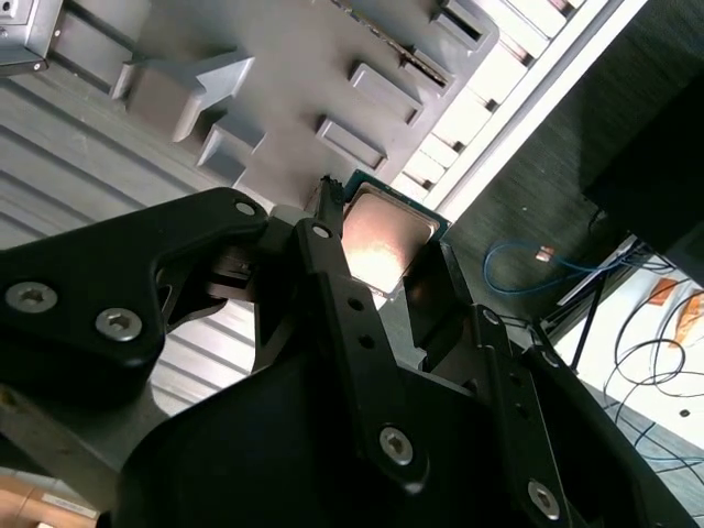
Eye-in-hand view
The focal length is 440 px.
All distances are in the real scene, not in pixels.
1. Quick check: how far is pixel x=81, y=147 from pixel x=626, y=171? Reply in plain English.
The distance separating pixel x=81, y=147 and pixel x=626, y=171 is roughly 123 cm.
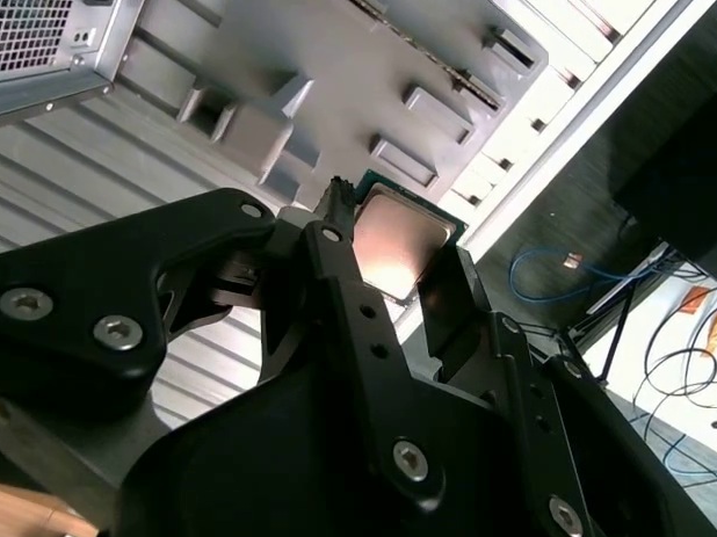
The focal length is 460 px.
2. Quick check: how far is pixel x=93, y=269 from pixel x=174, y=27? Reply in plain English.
The distance separating pixel x=93, y=269 and pixel x=174, y=27 is roughly 33 cm.
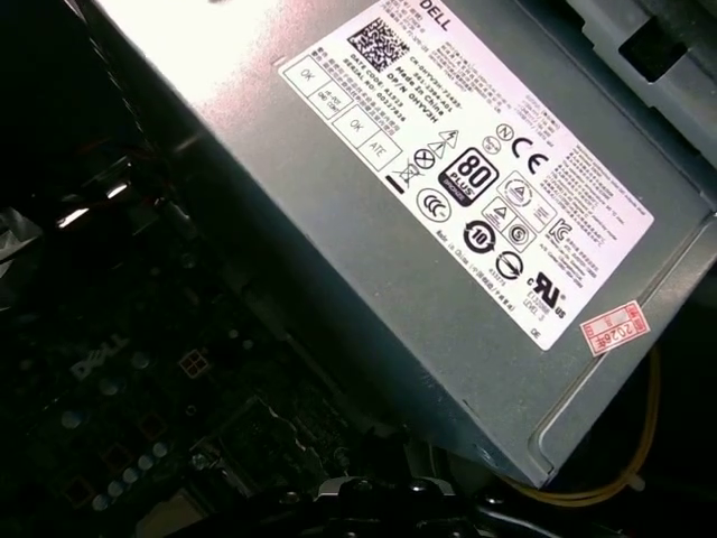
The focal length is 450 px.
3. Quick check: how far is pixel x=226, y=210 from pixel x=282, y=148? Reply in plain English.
The distance separating pixel x=226, y=210 and pixel x=282, y=148 is roughly 5 cm.
